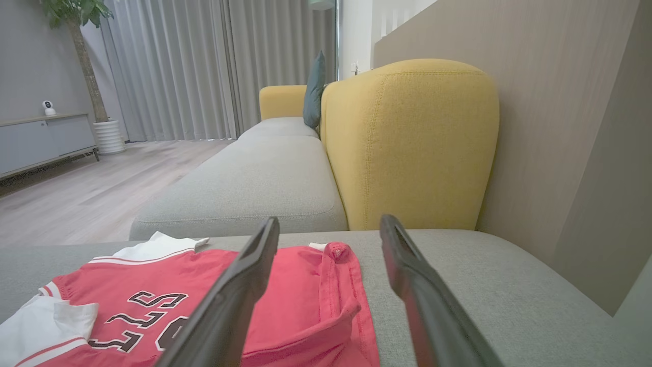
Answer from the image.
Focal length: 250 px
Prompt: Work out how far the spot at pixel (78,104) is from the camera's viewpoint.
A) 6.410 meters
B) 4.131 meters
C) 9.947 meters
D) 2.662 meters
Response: D

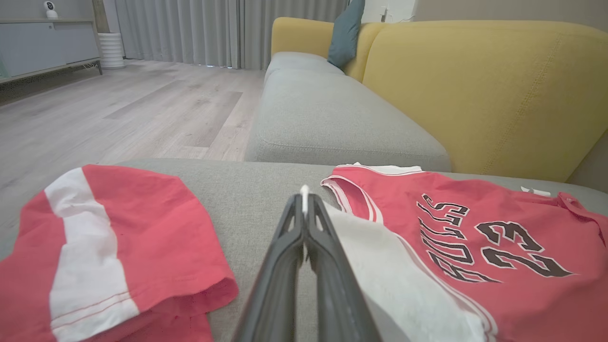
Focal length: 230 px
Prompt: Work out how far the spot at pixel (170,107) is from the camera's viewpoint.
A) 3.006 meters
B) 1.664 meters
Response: B

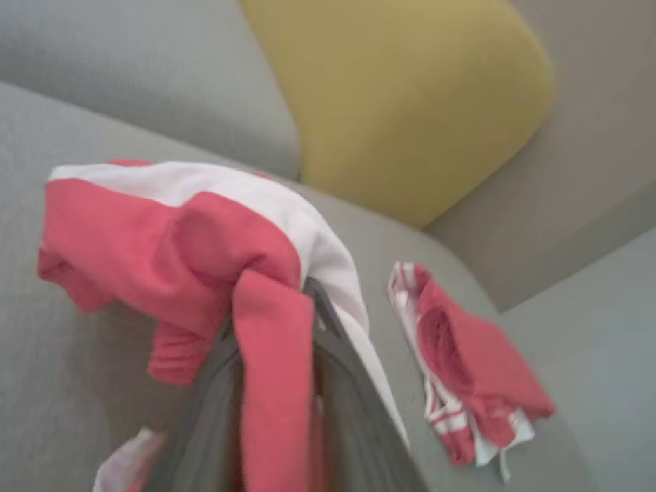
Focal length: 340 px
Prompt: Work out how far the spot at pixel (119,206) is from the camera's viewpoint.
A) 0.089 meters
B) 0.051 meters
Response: A

